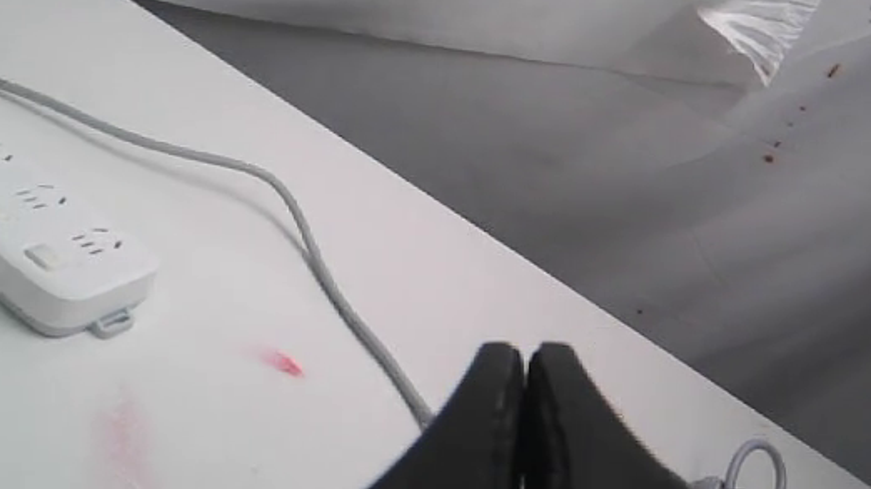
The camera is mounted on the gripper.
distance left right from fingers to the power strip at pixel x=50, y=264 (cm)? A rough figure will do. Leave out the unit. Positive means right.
-23
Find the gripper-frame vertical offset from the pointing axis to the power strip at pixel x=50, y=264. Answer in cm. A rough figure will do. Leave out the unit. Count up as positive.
-10
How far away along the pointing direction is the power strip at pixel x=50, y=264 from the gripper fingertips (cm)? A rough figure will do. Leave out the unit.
29
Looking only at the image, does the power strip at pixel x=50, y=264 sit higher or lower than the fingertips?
higher
